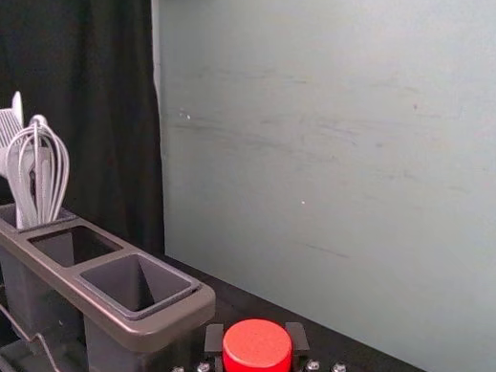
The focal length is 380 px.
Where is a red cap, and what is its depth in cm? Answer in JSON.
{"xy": [255, 343], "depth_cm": 13.5}
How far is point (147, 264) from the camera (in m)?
0.26
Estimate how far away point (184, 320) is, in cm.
20.3
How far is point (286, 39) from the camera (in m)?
0.72
